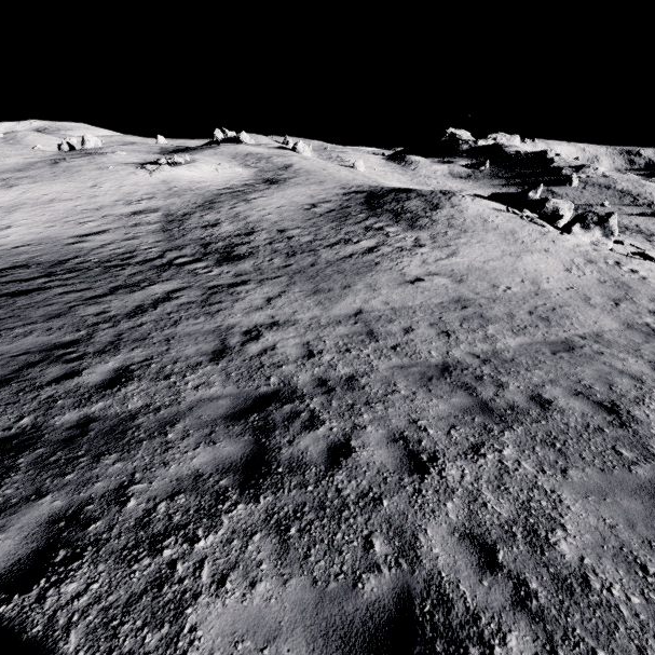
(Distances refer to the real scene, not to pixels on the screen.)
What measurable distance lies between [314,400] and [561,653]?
4.35 m

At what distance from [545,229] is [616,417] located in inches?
884

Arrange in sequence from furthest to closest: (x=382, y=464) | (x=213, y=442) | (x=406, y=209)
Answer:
(x=406, y=209) → (x=213, y=442) → (x=382, y=464)

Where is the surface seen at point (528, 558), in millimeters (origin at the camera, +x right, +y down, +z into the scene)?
(1929, 2219, 3353)

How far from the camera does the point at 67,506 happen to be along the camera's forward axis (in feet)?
12.1

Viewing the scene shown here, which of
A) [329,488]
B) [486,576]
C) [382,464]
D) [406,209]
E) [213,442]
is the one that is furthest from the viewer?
[406,209]

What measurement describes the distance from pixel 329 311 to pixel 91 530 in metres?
8.59

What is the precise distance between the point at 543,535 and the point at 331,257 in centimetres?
1541

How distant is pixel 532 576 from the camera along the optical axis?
10.4 ft

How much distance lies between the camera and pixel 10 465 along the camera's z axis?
442 cm

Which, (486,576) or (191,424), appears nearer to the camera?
(486,576)

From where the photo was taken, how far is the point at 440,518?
376 centimetres

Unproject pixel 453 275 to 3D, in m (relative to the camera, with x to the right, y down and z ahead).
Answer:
(5.61, -2.31, 15.43)

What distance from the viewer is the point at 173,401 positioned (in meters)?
6.21

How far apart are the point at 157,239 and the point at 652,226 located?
239 ft

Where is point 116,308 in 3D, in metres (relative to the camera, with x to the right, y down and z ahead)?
(-6.72, -0.62, 10.87)

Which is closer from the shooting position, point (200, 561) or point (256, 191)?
point (200, 561)

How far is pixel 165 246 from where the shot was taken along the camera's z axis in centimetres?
1930

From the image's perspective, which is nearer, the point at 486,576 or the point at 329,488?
the point at 486,576

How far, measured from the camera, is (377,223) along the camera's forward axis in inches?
940

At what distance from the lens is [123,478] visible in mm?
4160

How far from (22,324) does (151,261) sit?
26.1 ft

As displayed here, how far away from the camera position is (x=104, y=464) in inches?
173
